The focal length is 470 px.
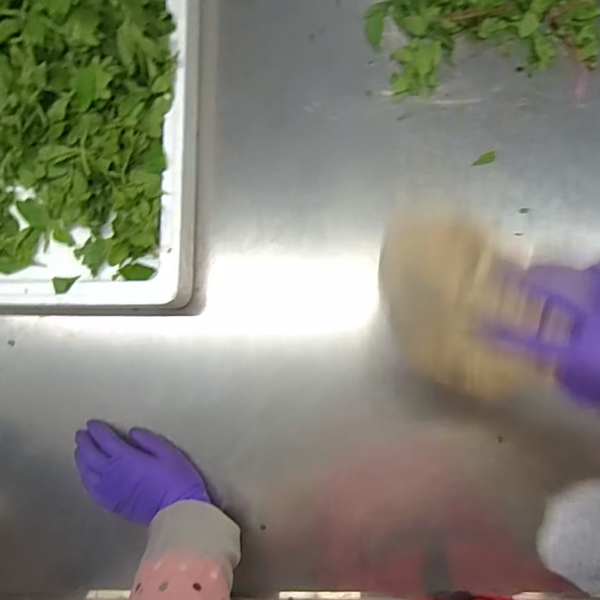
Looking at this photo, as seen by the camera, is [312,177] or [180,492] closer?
[180,492]

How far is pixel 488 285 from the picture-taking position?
1.143 feet

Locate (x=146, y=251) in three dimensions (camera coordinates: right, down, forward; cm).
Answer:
(-18.2, -5.4, 58.5)

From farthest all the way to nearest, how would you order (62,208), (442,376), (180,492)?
(62,208), (180,492), (442,376)

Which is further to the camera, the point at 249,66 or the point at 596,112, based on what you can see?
the point at 249,66

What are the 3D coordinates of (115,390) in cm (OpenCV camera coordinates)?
(-23.1, 11.8, 60.6)

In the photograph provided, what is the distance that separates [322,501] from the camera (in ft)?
1.813

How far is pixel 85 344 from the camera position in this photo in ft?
1.993

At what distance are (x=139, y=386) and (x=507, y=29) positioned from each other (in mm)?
622

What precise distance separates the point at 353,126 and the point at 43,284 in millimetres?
423

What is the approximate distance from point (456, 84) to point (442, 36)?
6.0cm

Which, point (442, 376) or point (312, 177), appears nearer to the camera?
point (442, 376)

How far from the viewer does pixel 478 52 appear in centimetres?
58.9

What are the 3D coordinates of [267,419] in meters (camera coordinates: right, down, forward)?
(-0.039, 0.150, 0.573)

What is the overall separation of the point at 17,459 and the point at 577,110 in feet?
2.655

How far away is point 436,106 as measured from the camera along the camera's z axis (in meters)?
0.587

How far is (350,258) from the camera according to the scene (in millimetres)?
577

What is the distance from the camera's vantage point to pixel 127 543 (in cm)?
64.0

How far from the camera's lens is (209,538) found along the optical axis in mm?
470

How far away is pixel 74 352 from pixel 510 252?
0.553 m

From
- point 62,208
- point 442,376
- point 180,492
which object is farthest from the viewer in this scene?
point 62,208

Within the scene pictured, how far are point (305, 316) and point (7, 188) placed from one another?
40.3 cm

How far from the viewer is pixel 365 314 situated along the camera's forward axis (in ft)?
1.844
